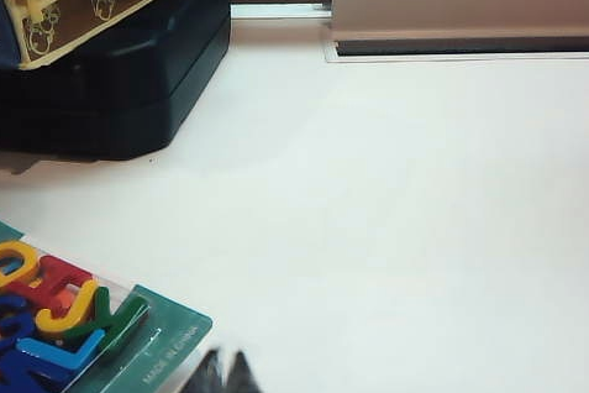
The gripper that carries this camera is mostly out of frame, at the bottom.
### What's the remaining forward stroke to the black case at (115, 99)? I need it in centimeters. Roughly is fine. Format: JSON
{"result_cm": 31}

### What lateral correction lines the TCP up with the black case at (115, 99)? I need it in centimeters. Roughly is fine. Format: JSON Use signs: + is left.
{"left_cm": 11}

